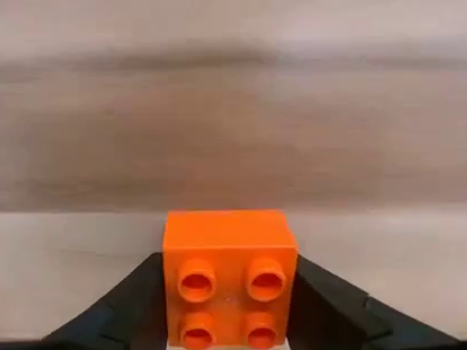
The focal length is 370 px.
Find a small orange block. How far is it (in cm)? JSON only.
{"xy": [229, 247], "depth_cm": 8.6}
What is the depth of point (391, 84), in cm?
9.4
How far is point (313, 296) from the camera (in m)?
0.079
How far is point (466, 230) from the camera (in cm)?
11.3
